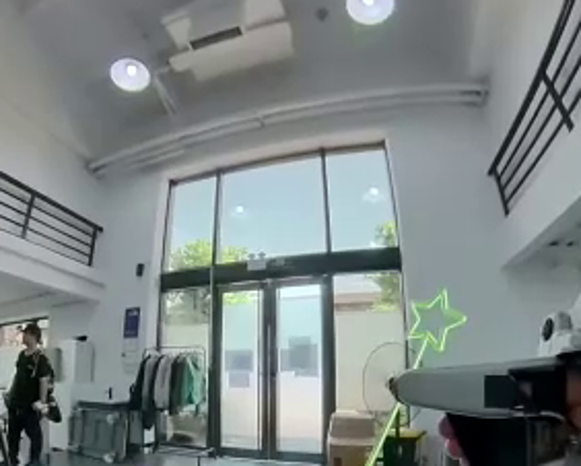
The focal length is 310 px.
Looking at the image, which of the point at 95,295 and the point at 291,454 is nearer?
the point at 291,454

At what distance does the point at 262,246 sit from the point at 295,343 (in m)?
1.55

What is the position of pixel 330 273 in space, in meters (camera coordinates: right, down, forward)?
(0.552, 0.531, 4.271)

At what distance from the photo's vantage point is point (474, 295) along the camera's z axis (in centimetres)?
351.1

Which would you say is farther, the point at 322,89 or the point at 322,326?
the point at 322,89

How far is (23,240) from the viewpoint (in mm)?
3462

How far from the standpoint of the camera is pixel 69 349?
400.4 cm

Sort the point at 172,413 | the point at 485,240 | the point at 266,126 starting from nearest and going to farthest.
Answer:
1. the point at 172,413
2. the point at 485,240
3. the point at 266,126

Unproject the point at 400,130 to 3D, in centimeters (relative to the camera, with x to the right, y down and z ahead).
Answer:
(162.2, -157.8, 478.5)

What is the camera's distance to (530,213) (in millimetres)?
2914

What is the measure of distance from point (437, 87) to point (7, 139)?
614.9cm

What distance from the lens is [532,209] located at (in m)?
2.87

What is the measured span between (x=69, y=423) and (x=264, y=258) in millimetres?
3865

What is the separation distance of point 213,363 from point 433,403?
441.3 cm

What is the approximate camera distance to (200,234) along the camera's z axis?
201.73 inches

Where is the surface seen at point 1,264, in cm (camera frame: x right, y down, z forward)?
(-363.1, 10.6, 310.7)

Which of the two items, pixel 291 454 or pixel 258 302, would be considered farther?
pixel 258 302

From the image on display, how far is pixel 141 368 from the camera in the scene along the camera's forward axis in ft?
11.98

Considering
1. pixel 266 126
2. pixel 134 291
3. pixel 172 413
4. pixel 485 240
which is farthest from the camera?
pixel 266 126

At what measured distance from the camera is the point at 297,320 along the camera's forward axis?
13.589 ft

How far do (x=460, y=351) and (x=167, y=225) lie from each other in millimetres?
4862

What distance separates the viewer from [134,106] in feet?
18.78

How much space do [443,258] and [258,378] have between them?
9.520 ft
